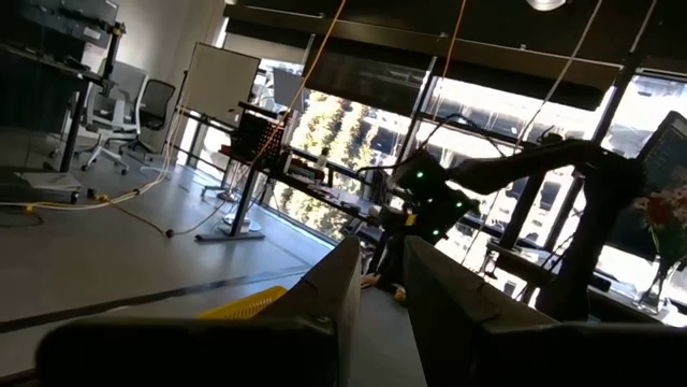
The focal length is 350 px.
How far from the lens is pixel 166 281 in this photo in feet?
7.00

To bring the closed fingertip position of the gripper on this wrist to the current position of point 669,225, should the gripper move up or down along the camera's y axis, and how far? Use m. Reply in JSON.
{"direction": "down", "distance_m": 0.050}

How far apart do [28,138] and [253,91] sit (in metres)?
2.18

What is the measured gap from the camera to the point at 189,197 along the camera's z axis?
3.89 metres

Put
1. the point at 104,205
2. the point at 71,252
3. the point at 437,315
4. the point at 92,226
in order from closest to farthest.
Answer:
the point at 437,315 → the point at 71,252 → the point at 92,226 → the point at 104,205

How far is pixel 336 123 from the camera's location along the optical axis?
3855mm

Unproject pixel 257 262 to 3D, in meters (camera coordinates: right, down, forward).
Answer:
(-0.744, 0.542, 2.875)

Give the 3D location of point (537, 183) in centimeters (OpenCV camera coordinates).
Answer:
(59.9, -4.4, 108.7)

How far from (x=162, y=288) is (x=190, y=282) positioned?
0.19 meters

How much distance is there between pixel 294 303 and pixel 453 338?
3.0cm

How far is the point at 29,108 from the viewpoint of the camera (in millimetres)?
3203

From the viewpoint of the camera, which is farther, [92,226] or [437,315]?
[92,226]

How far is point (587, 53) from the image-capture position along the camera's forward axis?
110.62 inches

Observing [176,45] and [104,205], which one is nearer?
[104,205]

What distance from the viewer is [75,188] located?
265.5 cm

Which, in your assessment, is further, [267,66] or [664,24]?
[267,66]

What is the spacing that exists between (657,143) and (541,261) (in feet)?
1.39

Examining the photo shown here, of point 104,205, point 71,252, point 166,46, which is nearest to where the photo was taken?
point 71,252

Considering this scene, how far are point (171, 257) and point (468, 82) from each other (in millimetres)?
2908

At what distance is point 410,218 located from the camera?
1.844 ft

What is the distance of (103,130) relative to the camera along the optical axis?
3.49 meters

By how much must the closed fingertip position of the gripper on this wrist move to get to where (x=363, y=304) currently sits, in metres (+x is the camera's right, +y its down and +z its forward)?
(0.021, 0.188, 0.559)

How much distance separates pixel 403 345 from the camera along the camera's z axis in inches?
22.37

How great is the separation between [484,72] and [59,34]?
3435mm

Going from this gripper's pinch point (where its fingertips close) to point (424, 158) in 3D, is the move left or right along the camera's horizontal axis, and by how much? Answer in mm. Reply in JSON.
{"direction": "right", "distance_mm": 114}

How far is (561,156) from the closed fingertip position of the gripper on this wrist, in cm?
58.1

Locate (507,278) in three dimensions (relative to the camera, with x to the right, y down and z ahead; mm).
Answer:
(519, 264, 1120)
